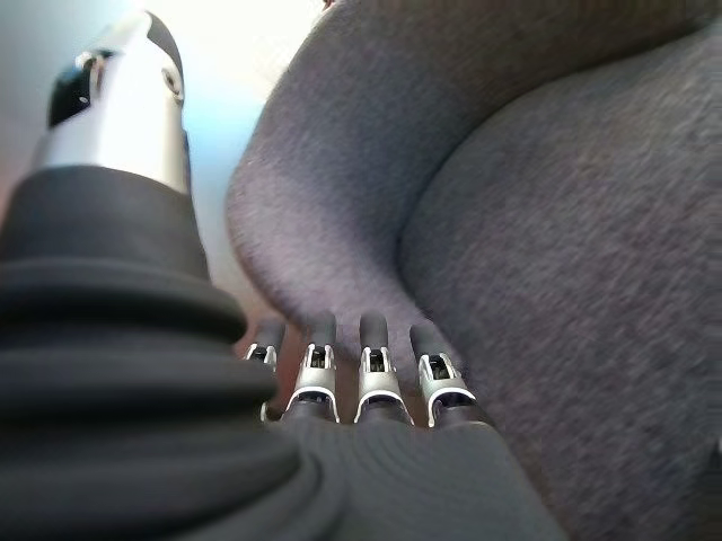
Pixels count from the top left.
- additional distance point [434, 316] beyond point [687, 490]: 25 cm
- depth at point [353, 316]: 41 cm
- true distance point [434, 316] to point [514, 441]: 19 cm
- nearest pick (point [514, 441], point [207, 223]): Point [514, 441]
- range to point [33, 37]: 83 cm
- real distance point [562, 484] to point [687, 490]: 8 cm
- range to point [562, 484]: 30 cm
